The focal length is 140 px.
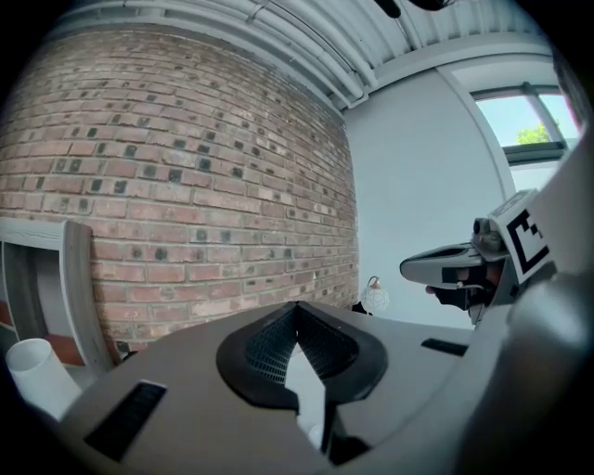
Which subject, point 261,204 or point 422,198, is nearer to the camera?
point 261,204

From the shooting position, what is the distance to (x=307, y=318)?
8.5 centimetres

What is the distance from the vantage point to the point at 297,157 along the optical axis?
66.7cm

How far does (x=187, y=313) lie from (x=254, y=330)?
0.444 metres

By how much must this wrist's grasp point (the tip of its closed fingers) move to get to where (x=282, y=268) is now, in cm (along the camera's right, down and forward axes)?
(-6.4, 8.1, 46.0)

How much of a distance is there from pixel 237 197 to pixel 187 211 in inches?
6.69

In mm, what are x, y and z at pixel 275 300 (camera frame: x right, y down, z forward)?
(-85, 260, 534)

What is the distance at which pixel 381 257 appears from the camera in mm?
936

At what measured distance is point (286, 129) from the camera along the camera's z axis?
627 millimetres

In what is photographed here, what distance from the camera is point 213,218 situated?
1.326ft

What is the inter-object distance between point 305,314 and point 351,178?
1.200 meters

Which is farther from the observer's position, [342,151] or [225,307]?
[342,151]

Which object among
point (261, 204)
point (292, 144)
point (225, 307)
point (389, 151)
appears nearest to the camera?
point (225, 307)

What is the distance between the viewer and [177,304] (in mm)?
312

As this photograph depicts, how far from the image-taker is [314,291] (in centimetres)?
68.9

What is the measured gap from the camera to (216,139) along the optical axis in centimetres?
40.6

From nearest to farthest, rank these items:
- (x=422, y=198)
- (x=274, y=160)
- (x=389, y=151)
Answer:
(x=274, y=160) → (x=422, y=198) → (x=389, y=151)

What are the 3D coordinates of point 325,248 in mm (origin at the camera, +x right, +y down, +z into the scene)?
(162, 67, 767)

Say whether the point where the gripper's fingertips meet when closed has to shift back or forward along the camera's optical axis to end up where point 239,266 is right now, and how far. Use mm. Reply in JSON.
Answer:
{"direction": "forward", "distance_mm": 344}

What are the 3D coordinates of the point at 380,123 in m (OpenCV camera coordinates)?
(0.746, -0.992, 0.919)

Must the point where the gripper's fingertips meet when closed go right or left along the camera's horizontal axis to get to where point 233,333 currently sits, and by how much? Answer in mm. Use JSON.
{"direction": "left", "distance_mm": 40}

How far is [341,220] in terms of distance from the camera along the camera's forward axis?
0.898 m

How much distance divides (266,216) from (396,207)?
92.2 centimetres

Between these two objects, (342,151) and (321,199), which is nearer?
(321,199)

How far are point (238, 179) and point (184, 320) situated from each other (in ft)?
1.637

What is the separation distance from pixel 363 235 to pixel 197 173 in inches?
43.33

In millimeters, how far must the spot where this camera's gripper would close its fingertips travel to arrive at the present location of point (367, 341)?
66
